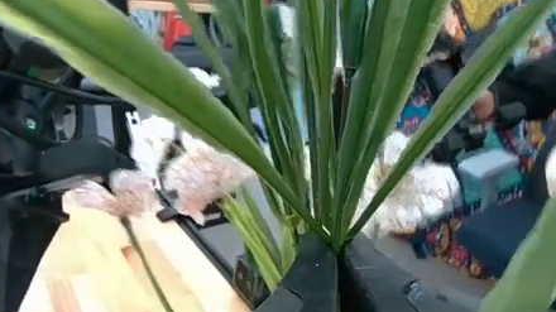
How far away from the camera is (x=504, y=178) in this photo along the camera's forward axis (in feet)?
5.192

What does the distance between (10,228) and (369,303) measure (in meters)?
0.288

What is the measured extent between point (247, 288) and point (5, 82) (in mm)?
306

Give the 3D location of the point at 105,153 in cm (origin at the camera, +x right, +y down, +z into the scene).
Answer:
(-11.7, -0.1, 28.4)

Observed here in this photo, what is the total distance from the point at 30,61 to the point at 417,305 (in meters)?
0.308

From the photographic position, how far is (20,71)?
0.291 meters

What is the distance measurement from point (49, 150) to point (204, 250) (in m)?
0.317

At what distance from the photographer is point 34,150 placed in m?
0.285

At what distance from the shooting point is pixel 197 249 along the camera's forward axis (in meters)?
0.567

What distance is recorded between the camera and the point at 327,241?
9.6 cm

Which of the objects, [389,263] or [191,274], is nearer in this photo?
[389,263]

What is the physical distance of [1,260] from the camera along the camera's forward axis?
0.909ft

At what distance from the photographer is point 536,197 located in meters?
1.530

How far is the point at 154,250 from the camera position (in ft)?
1.826

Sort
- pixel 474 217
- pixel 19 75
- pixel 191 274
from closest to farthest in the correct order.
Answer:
pixel 19 75 → pixel 191 274 → pixel 474 217

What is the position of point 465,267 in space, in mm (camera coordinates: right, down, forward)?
(919, 544, 1923)

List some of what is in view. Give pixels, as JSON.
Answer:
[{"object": "pale blossoms", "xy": [192, 172]}]

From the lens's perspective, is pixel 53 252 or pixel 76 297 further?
pixel 53 252
